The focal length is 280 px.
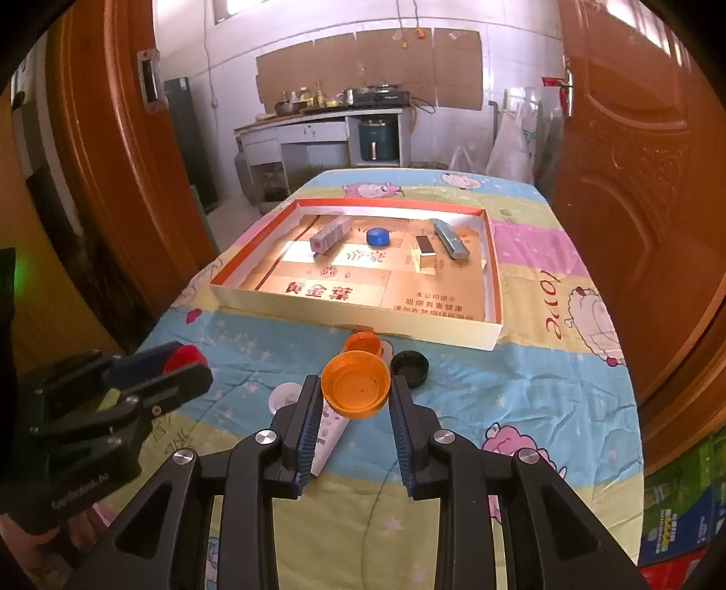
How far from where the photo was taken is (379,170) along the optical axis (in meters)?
0.627

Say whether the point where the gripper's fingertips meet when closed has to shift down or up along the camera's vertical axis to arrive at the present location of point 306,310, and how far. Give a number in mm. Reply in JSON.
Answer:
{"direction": "up", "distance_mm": 37}

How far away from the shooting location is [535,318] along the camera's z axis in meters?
0.242

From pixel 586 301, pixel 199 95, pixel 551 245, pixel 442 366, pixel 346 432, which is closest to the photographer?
pixel 346 432

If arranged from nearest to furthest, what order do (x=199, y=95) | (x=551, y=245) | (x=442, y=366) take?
(x=442, y=366) → (x=551, y=245) → (x=199, y=95)

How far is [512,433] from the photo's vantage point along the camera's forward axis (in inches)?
6.61

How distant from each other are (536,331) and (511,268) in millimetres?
102

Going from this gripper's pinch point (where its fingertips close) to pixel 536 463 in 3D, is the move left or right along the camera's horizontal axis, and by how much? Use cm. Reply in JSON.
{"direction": "right", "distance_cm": 5.1}

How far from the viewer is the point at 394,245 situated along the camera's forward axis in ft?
1.142

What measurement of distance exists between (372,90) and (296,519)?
6.146ft

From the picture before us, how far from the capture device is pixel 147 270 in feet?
0.932

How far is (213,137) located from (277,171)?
1118mm

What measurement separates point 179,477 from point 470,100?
2.230 meters

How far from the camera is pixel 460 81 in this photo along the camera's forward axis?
136.9 cm

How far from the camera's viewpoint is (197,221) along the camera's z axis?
0.344 meters

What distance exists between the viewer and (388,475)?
162 mm

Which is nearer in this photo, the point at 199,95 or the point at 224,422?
the point at 224,422

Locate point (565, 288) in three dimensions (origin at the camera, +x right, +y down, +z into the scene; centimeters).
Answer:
(24.8, -2.7, 26.9)

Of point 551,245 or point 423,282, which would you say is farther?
point 551,245

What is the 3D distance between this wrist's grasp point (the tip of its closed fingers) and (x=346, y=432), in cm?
7.8

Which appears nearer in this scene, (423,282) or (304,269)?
(423,282)

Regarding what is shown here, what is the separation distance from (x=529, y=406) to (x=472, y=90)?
6.981 feet

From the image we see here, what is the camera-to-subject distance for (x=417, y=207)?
38.2 cm

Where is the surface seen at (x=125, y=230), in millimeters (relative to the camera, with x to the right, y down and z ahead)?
(-278, -97, 240)

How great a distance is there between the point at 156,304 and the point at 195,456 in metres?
0.331

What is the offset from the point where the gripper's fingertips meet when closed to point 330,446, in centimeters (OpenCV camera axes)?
(-2.0, 5.4, 4.3)

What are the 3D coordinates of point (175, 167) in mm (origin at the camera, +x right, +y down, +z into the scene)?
(-243, -192, 279)
